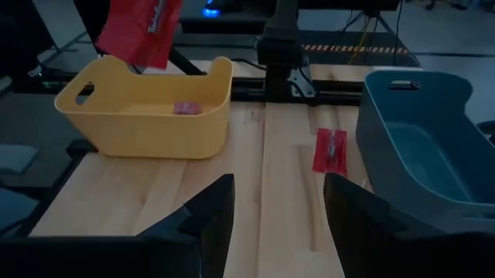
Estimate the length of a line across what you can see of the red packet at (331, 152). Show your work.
Real size ≈ 5.7 cm
Edge pixels: (315, 150), (346, 154)
Size in the image = sqrt((346 - 315)^2 + (154 - 150)^2) = 31 px
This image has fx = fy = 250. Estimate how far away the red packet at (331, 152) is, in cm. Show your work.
Depth = focal length * real size / size in the image = 250 * 5.7 / 31 = 46.0 cm
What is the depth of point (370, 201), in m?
0.076
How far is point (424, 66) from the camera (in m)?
2.321
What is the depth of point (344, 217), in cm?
8.2
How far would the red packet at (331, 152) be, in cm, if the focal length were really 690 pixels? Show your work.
Depth = focal length * real size / size in the image = 690 * 5.7 / 31 = 126.9 cm
